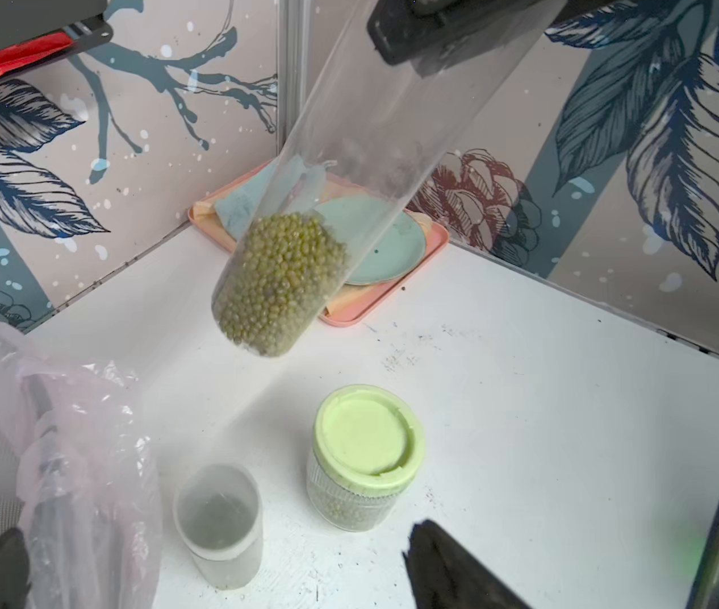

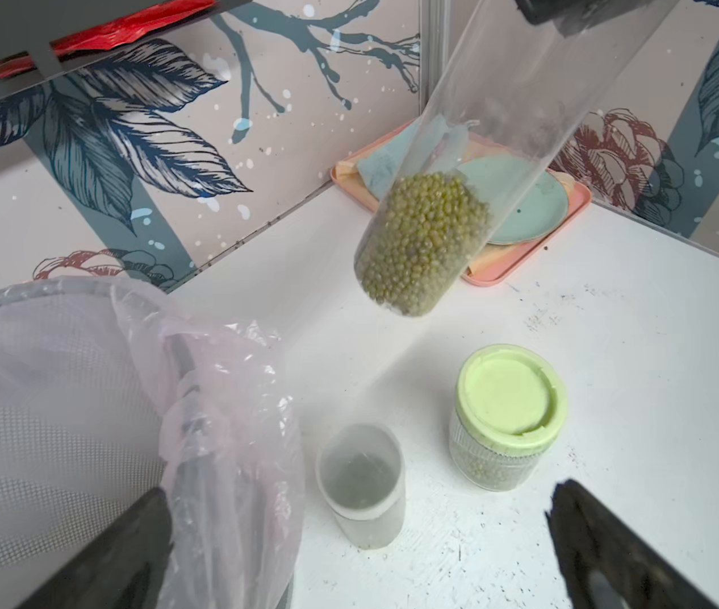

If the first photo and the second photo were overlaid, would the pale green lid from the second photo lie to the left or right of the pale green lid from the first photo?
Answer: right
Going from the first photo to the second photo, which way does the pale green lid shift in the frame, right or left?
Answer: right
